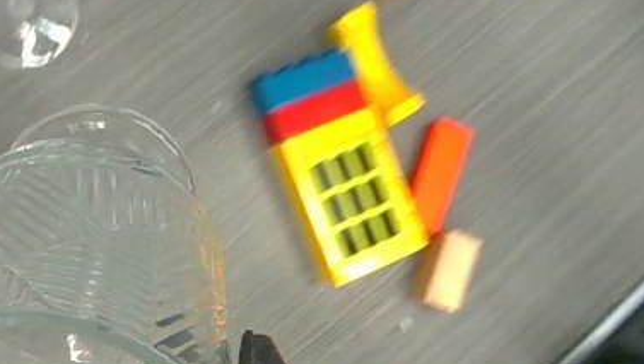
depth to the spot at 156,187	16 cm.
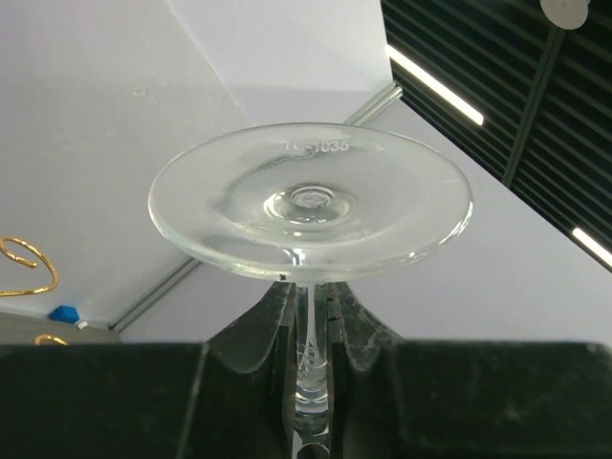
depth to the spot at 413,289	89 cm.
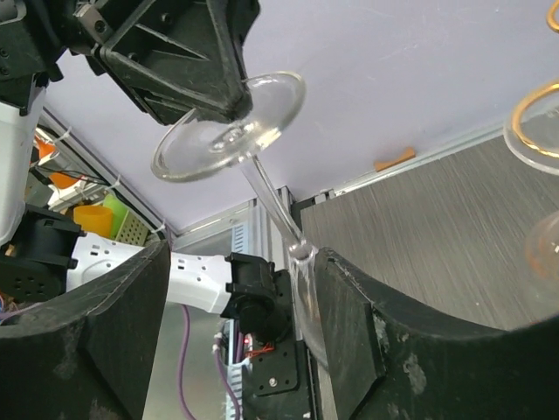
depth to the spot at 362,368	9 cm.
